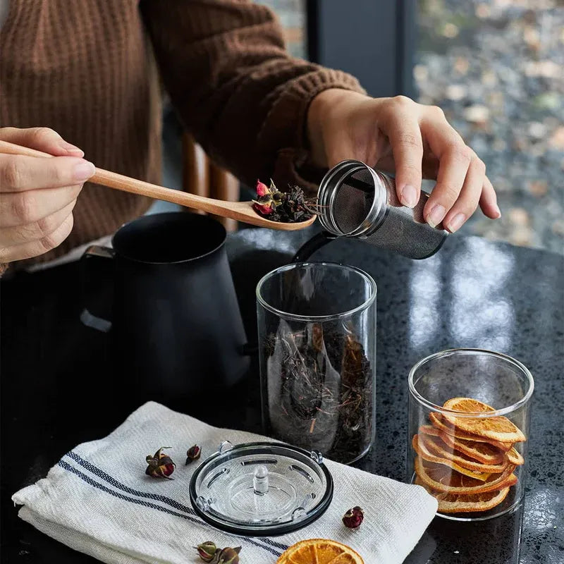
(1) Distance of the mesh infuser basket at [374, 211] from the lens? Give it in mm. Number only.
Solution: 781
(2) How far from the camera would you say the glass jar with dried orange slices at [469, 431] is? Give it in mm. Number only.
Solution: 713
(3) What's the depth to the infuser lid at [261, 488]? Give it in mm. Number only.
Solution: 730
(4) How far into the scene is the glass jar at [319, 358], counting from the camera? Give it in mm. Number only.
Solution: 762
